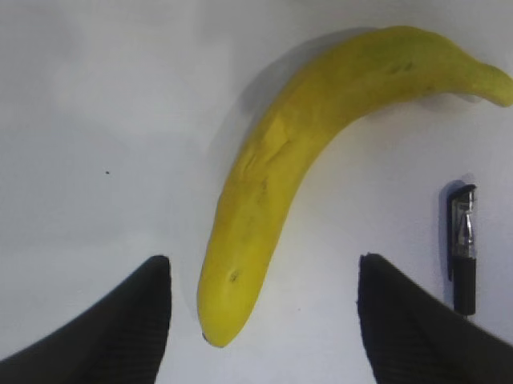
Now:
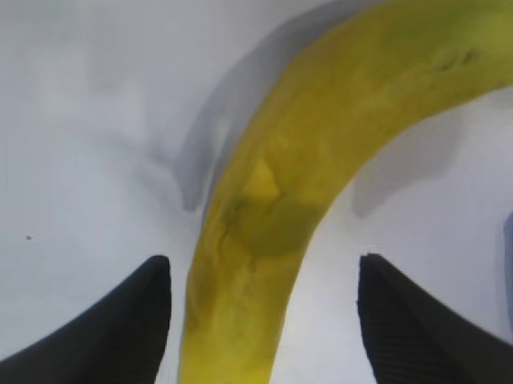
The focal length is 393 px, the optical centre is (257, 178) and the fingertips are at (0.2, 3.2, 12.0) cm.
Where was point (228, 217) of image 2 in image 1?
[253, 152]
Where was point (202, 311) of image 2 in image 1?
[228, 215]
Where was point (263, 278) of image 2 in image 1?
[270, 193]
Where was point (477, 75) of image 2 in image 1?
[414, 79]
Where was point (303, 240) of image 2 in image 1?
[299, 176]
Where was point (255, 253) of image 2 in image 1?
[267, 176]
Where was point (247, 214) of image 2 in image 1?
[265, 151]
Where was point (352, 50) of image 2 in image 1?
[340, 57]
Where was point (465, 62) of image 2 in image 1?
[406, 69]
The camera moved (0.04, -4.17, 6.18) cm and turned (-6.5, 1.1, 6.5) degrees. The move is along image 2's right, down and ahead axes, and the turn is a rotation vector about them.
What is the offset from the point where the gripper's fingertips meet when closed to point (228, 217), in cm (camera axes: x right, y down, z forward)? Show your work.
Same point in image 1: (253, 152)
Lens distortion: small
With the camera's turn undone = (253, 152) rotated by (6.5, -1.1, -6.5) degrees = (240, 108)
Parallax in y = 108 - 217 = -109 px
Pixels from centre = 108 - 178 = -70 px
Depth = (focal length * move down - pixels from centre * move ahead) / parallax = (393 * (-4.17) - (-70) * 6.18) / (-109) = (-1638.81 - (-432.6)) / (-109) = -1206.21 / (-109) = 11.1 cm
Right of the camera = (x - centre x) * depth / focal length = (228 - 257) * 11.1 / 393 = -0.8 cm
Down from the camera = (y - centre y) * depth / focal length = (217 - 178) * 11.1 / 393 = 1.1 cm
From the fingertips = (right, down, depth) - fingertips = (-0.8, 1.1, 11.1) - (0.2, 3.2, 12.0) = (-1.0, -2.1, -0.9) cm
Between the fingers? no
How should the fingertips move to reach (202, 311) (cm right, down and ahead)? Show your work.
Same point in image 1: (228, 215)
Lens distortion: small
With the camera's turn undone = (228, 215) rotated by (6.5, -1.1, -6.5) degrees = (222, 174)
Parallax in y = 174 - 311 = -137 px
Pixels from centre = 174 - 178 = -4 px
Depth = (focal length * move down - pixels from centre * move ahead) / parallax = (393 * (-4.17) - (-4) * 6.18) / (-137) = (-1638.81 - (-24.72)) / (-137) = -1614.09 / (-137) = 11.8 cm
Right of the camera = (x - centre x) * depth / focal length = (202 - 257) * 11.8 / 393 = -1.7 cm
Down from the camera = (y - centre y) * depth / focal length = (311 - 178) * 11.8 / 393 = 4.0 cm
From the fingertips = (right, down, depth) - fingertips = (-1.7, 4.0, 11.8) - (0.2, 3.2, 12.0) = (-1.9, 0.8, -0.2) cm
Between the fingers? yes
